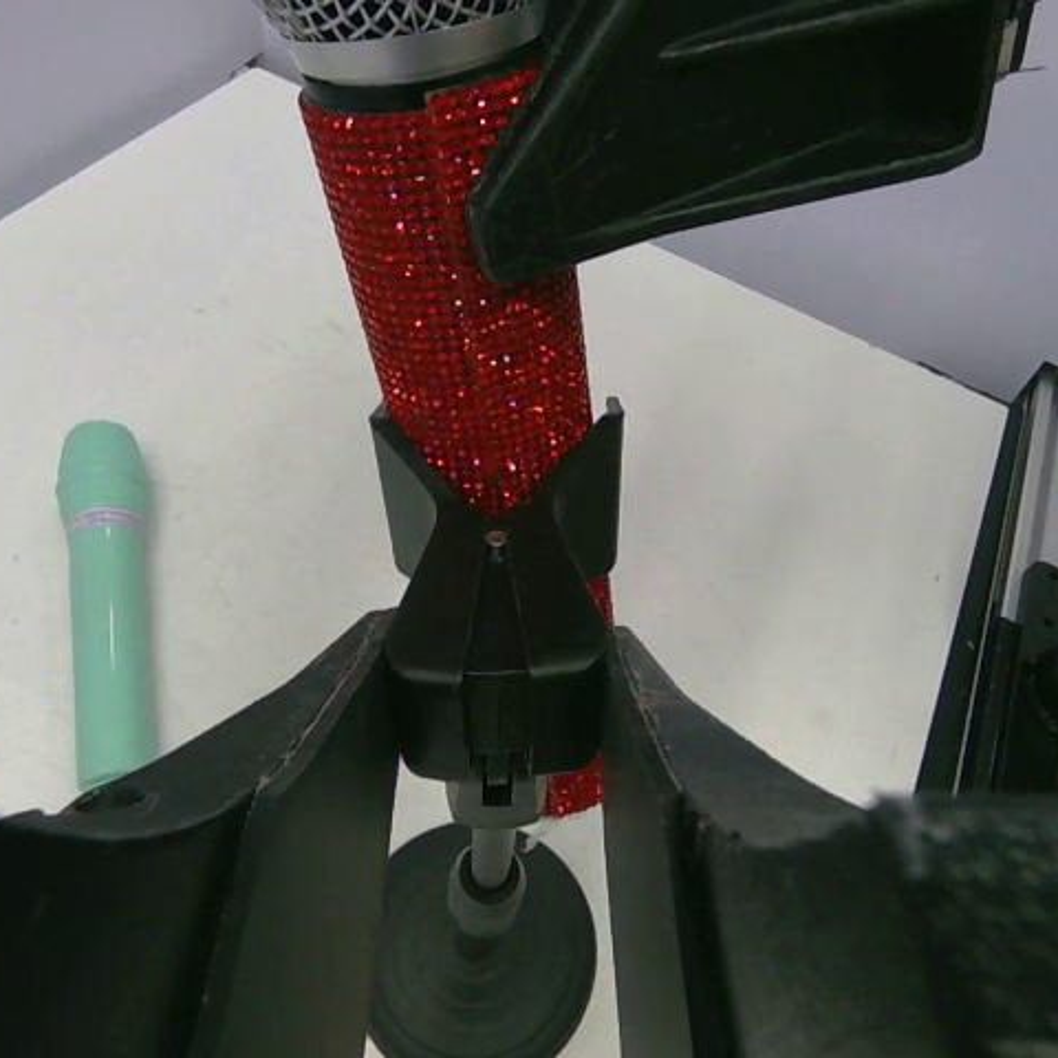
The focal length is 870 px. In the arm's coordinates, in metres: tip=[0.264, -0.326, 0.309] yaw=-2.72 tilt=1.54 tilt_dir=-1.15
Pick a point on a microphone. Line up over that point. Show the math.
Microphone: pixel (413, 87)
Going straight down, the gripper lands at: (500, 638)
Error right in the picture ≈ -0.022 m
Error up in the picture ≈ 0.043 m
Picture right, in the arm's axes = (cos(yaw), sin(yaw)) = (cos(-2.72), sin(-2.72)) = (-0.912, -0.409)
Picture up, in the arm's axes = (-sin(yaw), cos(yaw)) = (0.409, -0.912)
Move = error right * picture right + error up * picture up = -0.022 * (-0.912, -0.409) + 0.043 * (0.409, -0.912) = (0.038, -0.030) m
New position = tip + move = (0.264, -0.326) + (0.038, -0.030) = (0.302, -0.356) m
Distance to move = sqrt(0.038^2 + (-0.030)^2) = 0.048 m
Lined up before the move (within 0.02 m)? 0.048 >= 0.02, so no
